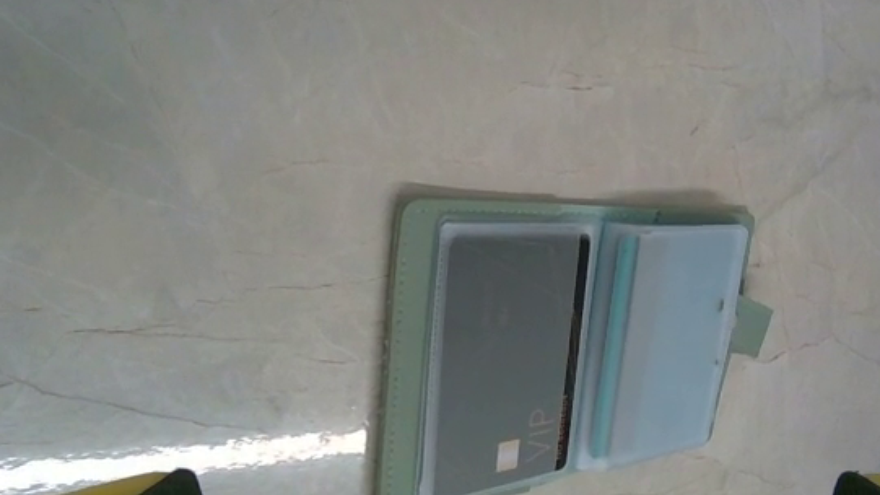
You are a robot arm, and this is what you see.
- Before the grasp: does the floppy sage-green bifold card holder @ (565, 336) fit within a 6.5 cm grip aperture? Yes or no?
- No.
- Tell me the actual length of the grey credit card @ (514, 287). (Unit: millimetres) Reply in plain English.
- The actual length of the grey credit card @ (514, 287) is close to 87 mm.
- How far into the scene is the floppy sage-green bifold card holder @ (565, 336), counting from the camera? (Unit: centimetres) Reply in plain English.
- Measured from the camera, the floppy sage-green bifold card holder @ (565, 336) is 21.9 cm away.
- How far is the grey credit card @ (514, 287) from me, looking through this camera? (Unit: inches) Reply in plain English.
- From the viewpoint of this photo, the grey credit card @ (514, 287) is 8.1 in away.
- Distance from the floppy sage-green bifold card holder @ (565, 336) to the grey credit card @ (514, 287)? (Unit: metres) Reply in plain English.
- The 3D distance between the grey credit card @ (514, 287) and the floppy sage-green bifold card holder @ (565, 336) comes to 0.029 m.
